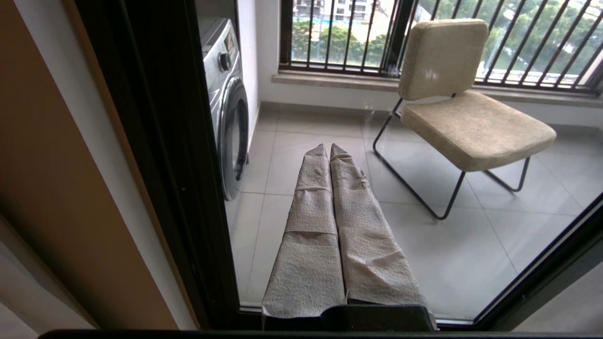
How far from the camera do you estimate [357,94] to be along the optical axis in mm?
2132

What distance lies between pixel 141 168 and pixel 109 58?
19.4 cm

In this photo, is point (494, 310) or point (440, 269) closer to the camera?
point (494, 310)

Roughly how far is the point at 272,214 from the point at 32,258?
1.03m

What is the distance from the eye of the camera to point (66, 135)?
40.0 centimetres

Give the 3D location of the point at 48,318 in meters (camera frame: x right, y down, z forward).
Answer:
(-0.447, 0.245, 0.539)

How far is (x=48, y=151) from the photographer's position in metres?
0.42

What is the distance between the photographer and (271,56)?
196.0cm

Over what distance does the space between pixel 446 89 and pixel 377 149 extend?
0.52 metres

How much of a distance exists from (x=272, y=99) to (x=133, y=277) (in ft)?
5.67

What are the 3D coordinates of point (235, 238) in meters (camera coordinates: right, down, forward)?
(-0.310, 0.276, 1.415)

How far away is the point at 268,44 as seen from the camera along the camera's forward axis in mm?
1904

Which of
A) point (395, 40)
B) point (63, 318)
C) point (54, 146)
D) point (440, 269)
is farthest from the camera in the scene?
point (395, 40)

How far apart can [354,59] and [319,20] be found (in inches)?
13.80

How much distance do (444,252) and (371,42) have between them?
54.52 inches

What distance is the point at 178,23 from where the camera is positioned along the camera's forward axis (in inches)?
17.02

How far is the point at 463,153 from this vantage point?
135.0 centimetres

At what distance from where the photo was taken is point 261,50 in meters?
1.92

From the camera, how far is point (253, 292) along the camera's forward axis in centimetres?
124.0

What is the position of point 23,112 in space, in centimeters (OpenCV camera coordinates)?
(-34.3, -8.2, 37.4)

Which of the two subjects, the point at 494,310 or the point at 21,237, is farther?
the point at 494,310

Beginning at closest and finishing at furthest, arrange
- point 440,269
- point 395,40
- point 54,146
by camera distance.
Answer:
point 54,146, point 440,269, point 395,40

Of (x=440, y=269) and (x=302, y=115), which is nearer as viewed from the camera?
(x=440, y=269)
